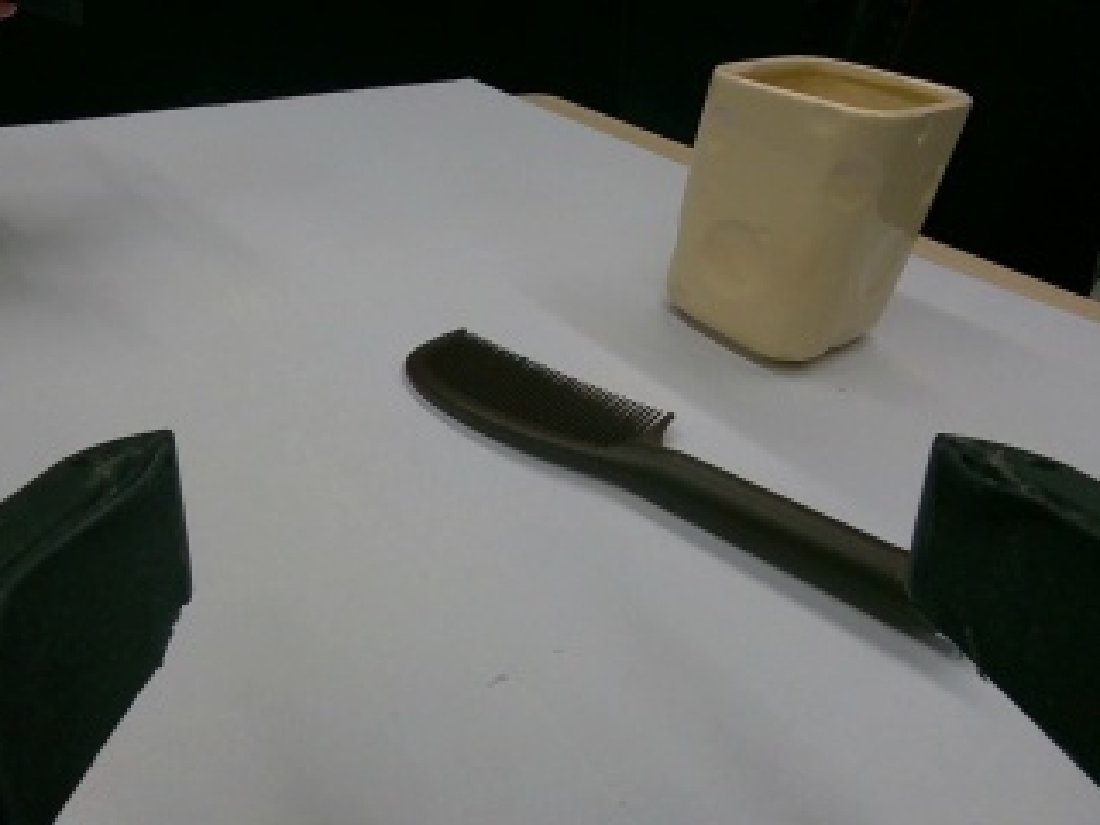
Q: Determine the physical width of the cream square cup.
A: 3.8 in
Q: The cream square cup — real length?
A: 5.4 in
